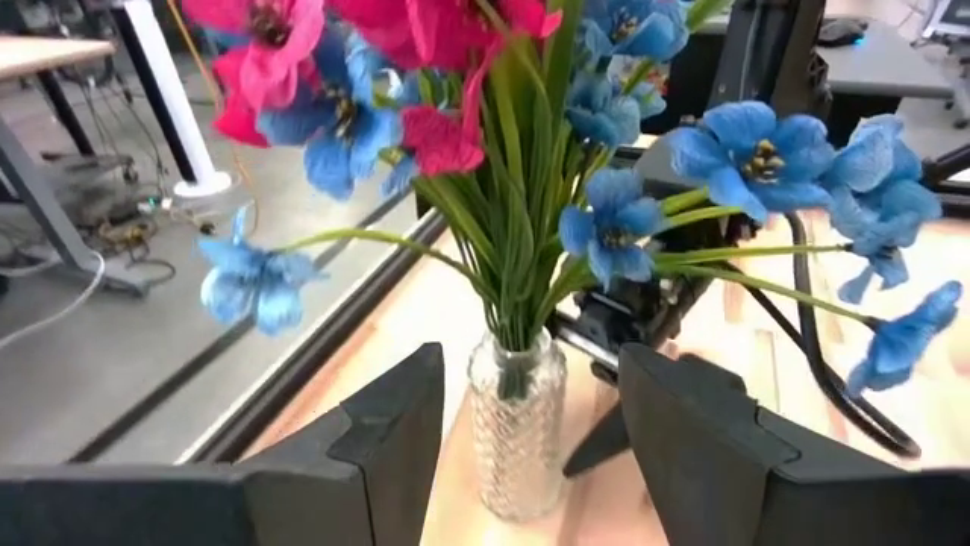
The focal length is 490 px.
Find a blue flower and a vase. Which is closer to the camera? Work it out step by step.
Blue flower: pixel (760, 158), depth ≈ 11.2 cm
Vase: pixel (517, 379), depth ≈ 24.7 cm
Comparison: 11.2 < 24.7
Answer: blue flower
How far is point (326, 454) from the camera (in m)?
0.060
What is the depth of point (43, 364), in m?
1.646
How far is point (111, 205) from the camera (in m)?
2.536
